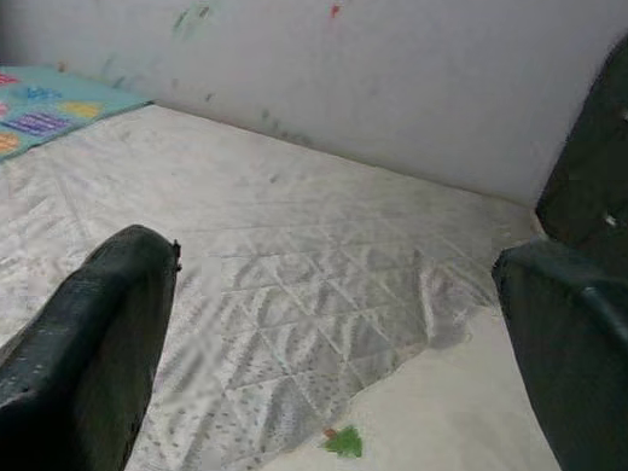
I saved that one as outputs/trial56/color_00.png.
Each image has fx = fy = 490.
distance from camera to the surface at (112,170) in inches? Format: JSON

{"result_in": 42.5}

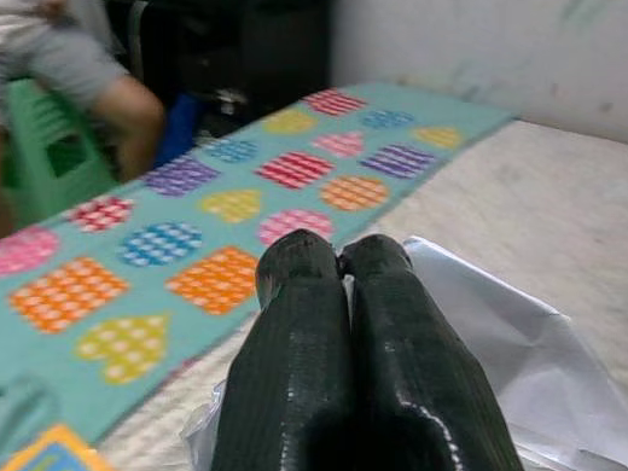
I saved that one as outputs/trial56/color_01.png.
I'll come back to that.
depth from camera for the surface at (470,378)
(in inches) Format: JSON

{"result_in": 2.5}

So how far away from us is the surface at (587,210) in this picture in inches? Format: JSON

{"result_in": 34.7}

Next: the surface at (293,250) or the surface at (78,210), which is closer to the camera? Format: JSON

{"result": "surface at (293,250)"}

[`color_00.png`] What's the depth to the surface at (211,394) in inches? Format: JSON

{"result_in": 24.0}

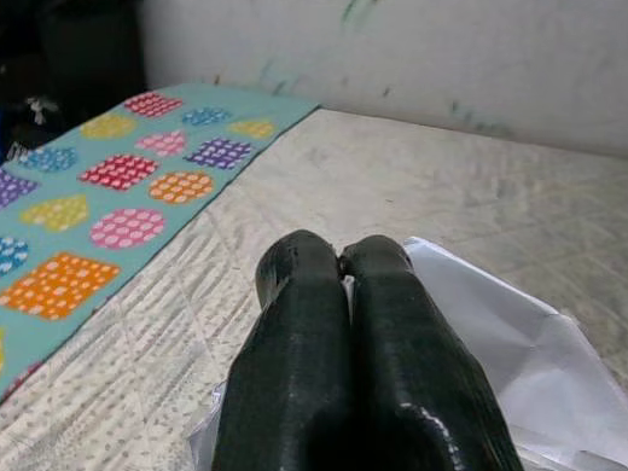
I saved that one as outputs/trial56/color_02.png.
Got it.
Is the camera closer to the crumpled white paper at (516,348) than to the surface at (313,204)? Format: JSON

{"result": true}

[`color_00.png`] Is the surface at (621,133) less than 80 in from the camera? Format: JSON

{"result": true}

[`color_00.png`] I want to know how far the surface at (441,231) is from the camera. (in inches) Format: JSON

{"result_in": 45.4}

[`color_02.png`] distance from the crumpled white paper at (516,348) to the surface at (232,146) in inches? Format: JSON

{"result_in": 42.3}

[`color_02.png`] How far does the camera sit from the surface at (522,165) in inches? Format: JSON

{"result_in": 44.4}

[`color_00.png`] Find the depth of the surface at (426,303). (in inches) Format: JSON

{"result_in": 35.0}

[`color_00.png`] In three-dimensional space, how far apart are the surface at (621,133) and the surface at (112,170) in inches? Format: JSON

{"result_in": 42.7}

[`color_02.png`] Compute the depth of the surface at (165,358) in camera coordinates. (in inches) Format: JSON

{"result_in": 24.6}

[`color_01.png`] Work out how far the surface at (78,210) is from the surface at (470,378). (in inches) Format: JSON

{"result_in": 38.5}

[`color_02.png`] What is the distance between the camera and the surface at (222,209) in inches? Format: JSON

{"result_in": 36.4}

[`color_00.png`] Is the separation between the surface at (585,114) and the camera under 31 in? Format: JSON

{"result": false}

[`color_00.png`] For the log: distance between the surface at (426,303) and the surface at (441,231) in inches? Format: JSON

{"result_in": 12.2}

